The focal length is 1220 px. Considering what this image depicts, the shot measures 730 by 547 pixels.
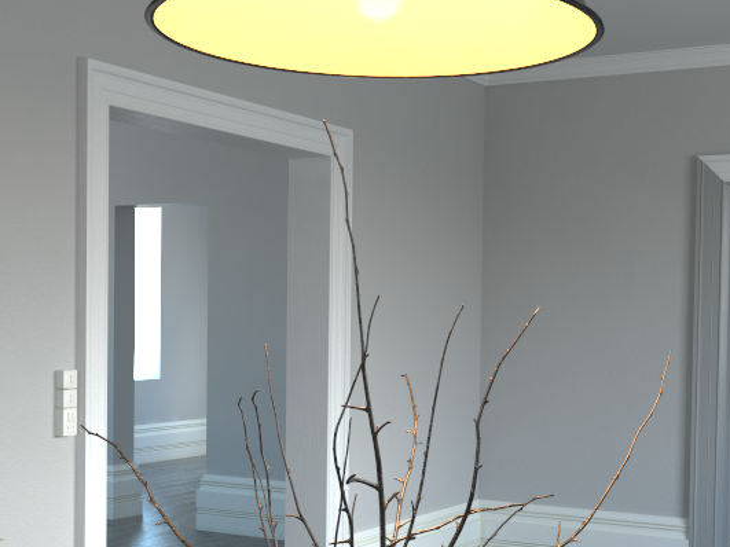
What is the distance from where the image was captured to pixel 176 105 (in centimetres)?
458

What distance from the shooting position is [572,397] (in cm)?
645

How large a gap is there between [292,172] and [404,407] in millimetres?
1317

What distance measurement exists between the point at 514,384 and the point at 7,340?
11.1 feet

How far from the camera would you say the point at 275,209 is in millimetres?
7526

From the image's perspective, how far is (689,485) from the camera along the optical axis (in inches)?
240

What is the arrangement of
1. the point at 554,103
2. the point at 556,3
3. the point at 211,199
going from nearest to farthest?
the point at 556,3, the point at 554,103, the point at 211,199

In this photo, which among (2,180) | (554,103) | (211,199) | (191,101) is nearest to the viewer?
(2,180)

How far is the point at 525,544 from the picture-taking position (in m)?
6.51

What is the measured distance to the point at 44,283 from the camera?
13.2 ft

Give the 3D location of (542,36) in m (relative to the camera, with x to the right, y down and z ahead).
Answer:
(0.22, -0.29, 1.49)

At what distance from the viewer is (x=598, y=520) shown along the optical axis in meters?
6.32

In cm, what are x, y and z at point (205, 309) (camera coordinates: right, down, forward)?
(-156, 36, 1207)

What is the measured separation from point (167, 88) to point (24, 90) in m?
0.64

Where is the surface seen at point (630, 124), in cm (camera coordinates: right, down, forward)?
(138, -78, 636)

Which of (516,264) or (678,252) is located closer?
(678,252)

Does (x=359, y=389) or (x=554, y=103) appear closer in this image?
(x=359, y=389)

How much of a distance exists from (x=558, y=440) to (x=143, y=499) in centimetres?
374

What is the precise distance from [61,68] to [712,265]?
342cm

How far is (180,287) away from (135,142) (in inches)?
149

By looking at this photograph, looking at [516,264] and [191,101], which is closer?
[191,101]

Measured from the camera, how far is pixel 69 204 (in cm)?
414

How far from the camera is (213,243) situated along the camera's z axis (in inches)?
306
